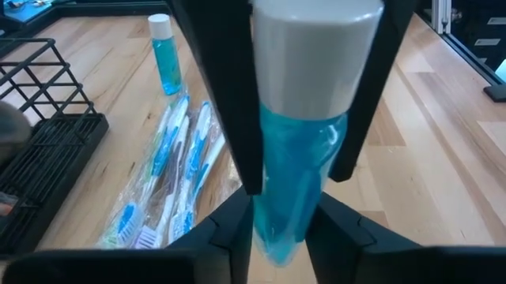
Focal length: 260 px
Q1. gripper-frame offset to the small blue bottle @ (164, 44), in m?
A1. Move the gripper 0.112 meters left, 0.063 meters up and 0.208 meters forward.

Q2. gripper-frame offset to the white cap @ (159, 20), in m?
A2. Move the gripper 0.112 meters left, 0.088 meters up and 0.202 meters forward.

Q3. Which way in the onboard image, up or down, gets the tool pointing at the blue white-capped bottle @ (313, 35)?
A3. Up from the camera's view.

